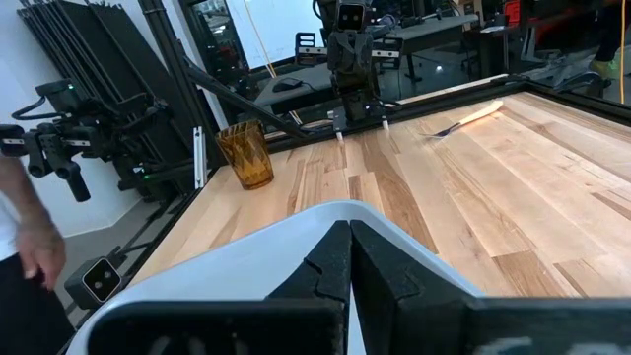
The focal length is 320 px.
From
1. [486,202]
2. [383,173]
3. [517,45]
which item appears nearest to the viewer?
[486,202]

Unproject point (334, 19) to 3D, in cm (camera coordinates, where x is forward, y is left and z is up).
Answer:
(56.0, -2.6, 28.1)

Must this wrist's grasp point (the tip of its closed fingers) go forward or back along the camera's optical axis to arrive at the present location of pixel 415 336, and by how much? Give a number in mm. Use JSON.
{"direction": "back", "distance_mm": 59}

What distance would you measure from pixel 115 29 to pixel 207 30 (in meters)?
0.865

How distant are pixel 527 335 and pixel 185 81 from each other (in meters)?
0.785

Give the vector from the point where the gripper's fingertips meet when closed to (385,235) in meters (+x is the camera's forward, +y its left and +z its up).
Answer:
(0.267, -0.066, -0.048)

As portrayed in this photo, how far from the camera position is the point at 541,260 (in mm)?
293

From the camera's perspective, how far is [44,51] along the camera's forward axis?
2.511 meters

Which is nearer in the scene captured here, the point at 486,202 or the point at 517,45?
the point at 486,202

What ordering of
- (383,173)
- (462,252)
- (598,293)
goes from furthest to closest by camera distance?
(383,173) > (462,252) > (598,293)

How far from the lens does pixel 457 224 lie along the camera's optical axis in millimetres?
371

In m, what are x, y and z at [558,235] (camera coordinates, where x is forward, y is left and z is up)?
(0.315, -0.237, -0.056)

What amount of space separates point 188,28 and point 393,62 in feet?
10.902

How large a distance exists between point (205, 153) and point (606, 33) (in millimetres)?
3636

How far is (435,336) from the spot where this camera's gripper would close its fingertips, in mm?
66

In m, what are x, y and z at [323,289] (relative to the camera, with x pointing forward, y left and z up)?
(0.061, -0.001, -0.021)

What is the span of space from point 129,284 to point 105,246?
2.691m

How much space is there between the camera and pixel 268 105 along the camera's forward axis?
1.125 metres

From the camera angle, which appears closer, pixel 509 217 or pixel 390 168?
pixel 509 217

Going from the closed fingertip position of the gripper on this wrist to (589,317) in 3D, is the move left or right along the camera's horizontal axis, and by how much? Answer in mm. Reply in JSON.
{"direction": "right", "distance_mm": 18}

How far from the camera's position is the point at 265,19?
10.254 feet

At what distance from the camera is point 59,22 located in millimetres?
2331

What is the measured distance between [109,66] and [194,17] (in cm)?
111.9

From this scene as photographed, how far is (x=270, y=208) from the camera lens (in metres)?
0.532

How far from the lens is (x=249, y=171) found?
1.990ft

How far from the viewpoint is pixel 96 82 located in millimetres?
2490

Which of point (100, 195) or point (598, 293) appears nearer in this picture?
point (598, 293)
